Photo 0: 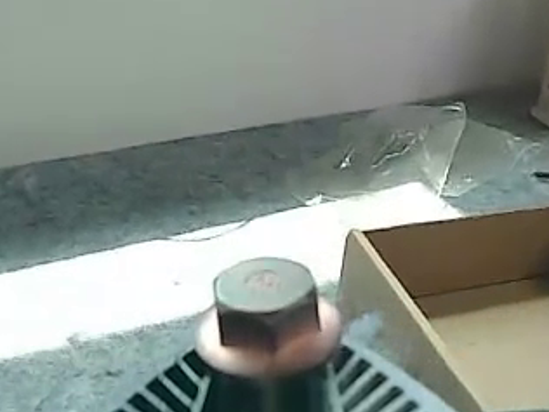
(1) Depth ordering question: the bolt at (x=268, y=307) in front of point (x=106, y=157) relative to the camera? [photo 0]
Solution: Yes
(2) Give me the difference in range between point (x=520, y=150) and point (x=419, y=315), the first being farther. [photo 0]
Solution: 0.247 metres
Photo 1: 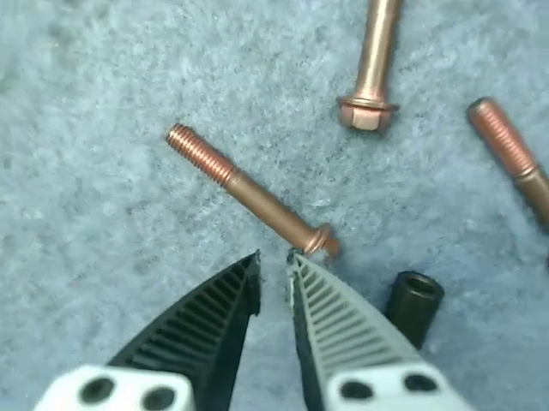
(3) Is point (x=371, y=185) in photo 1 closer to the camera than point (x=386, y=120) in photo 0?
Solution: Yes
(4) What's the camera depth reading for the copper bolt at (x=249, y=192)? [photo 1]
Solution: 0.141 metres
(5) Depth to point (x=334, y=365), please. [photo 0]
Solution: 0.119 metres
